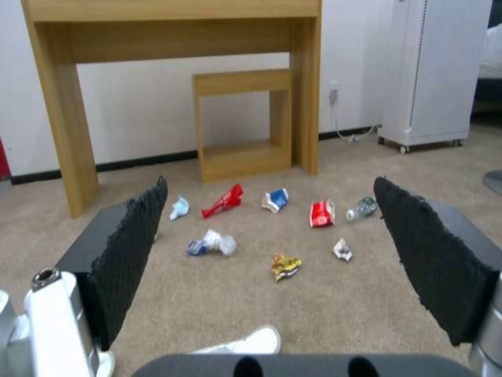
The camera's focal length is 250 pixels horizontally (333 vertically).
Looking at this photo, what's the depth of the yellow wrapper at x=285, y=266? 0.843 m.
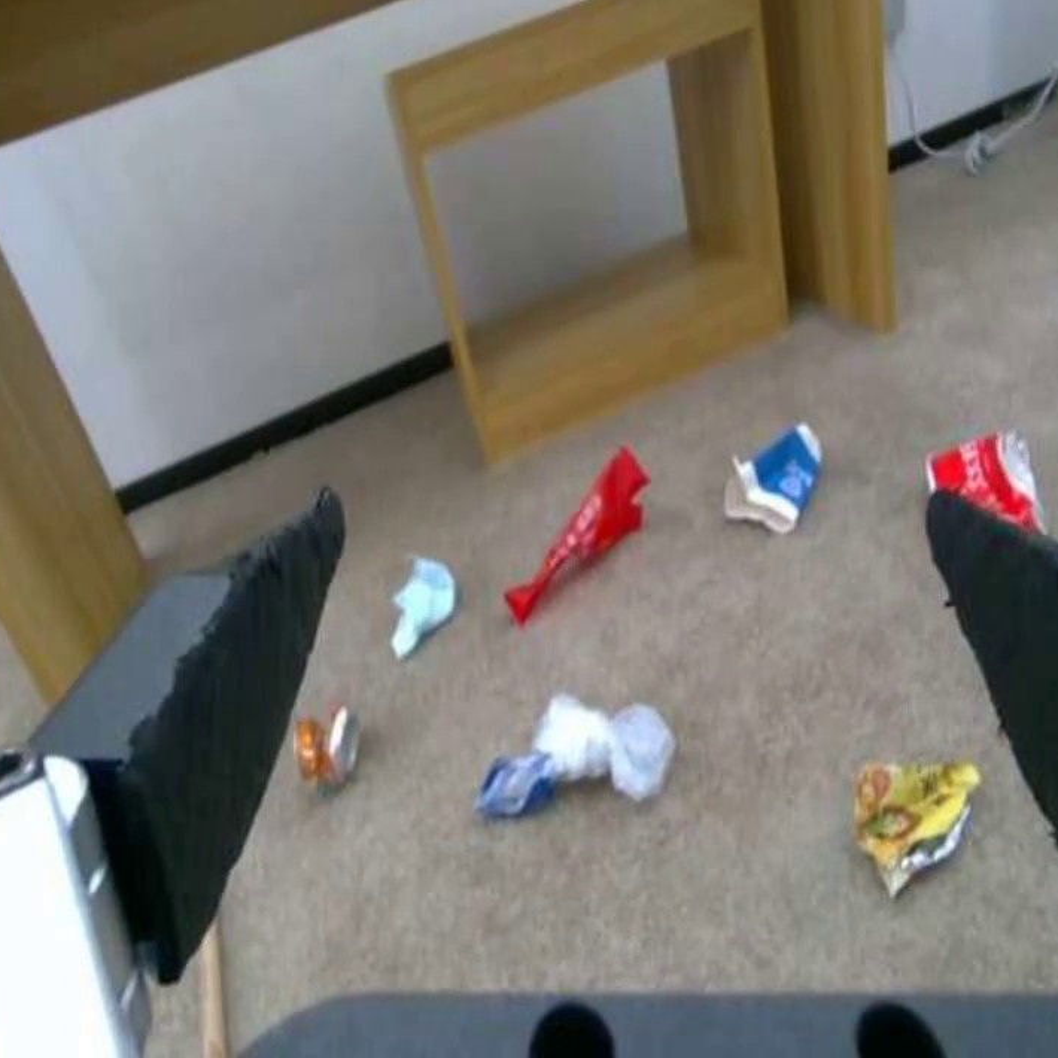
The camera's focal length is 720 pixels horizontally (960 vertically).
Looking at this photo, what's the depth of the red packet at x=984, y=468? 0.768 m.
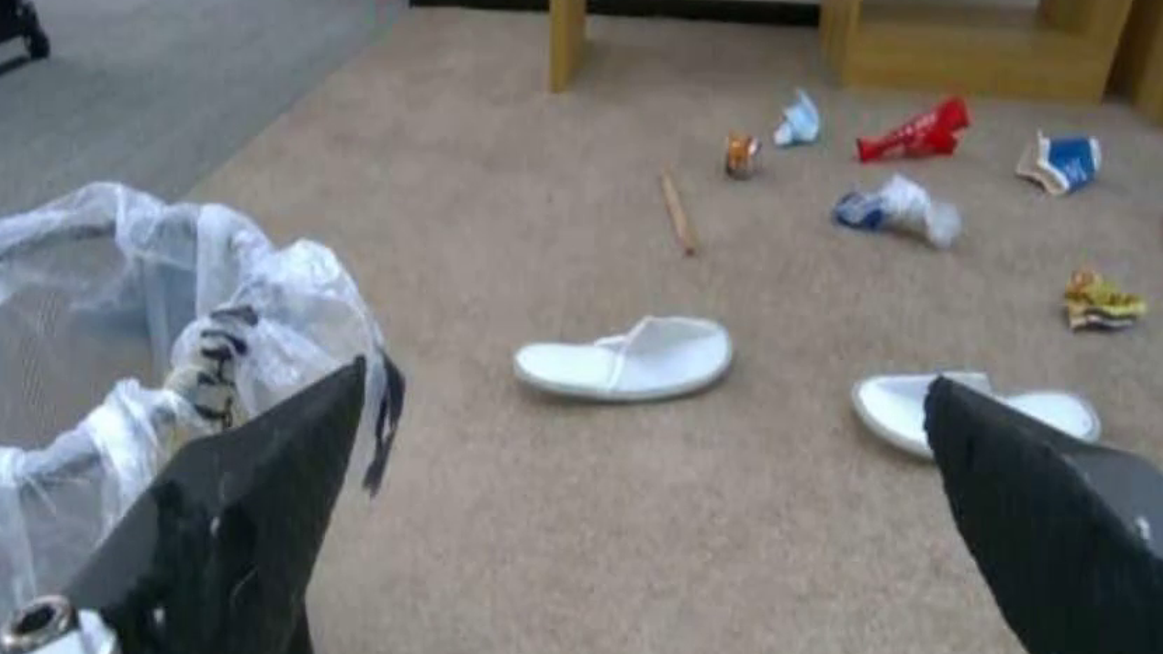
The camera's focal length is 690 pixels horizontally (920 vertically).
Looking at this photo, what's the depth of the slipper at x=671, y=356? 0.792 m.
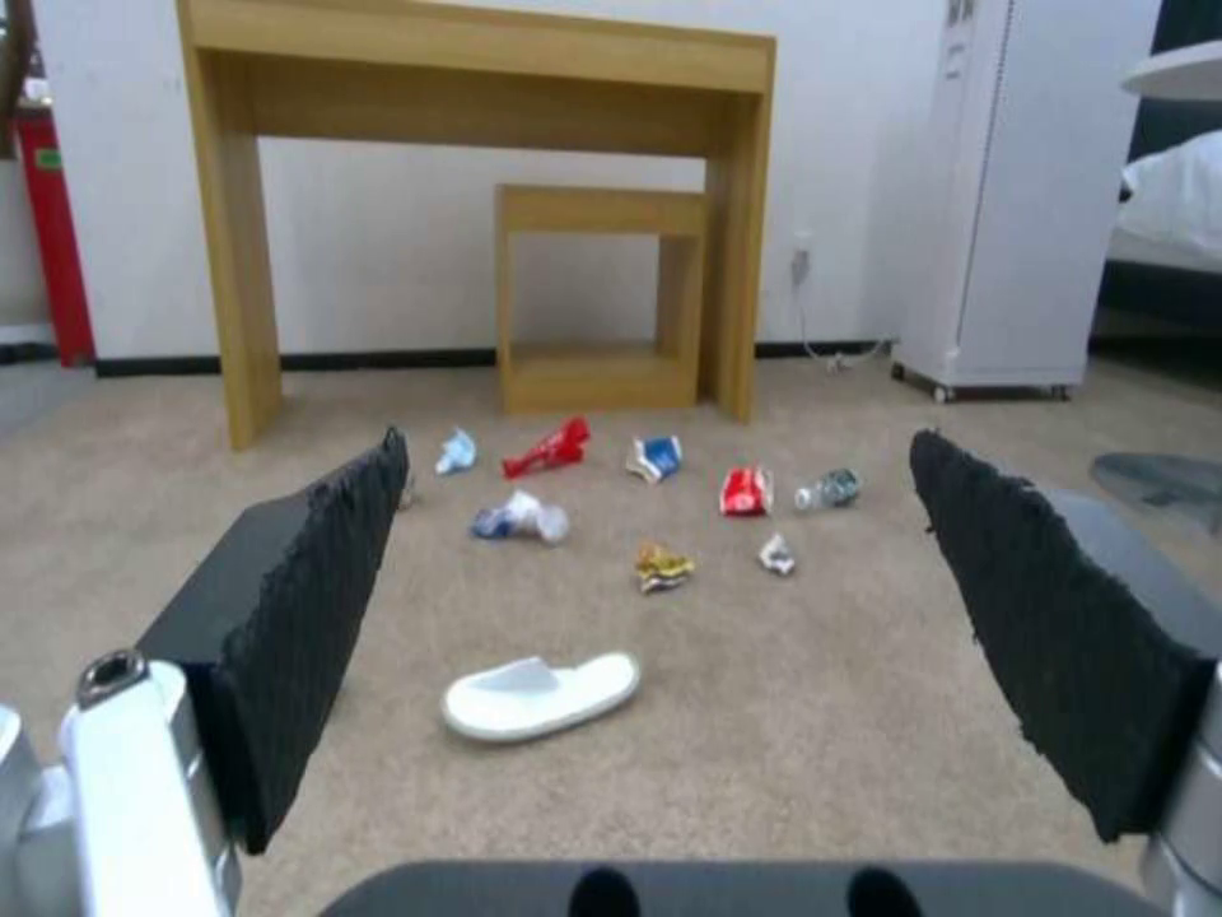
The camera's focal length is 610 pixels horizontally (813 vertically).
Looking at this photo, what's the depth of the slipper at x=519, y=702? 0.763 m.
